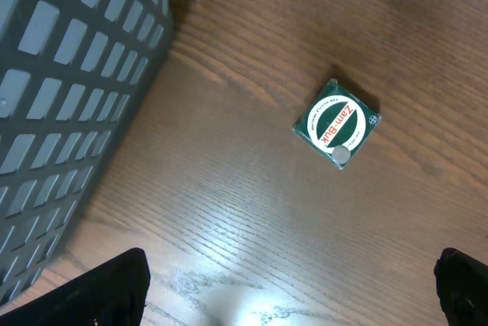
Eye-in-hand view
The grey slatted basket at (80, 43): how far in front of the fingers, along the direction the hand points (cm)?
The approach-axis offset between the TCP and the grey slatted basket is 11.5cm.
Check whether the grey slatted basket lies right of the TCP. Return a boolean.
False
Operator here: in the gripper camera, should I jog up or down to aim at the grey slatted basket?
To aim directly at the grey slatted basket, the end effector must shift, in its own camera frame, up.
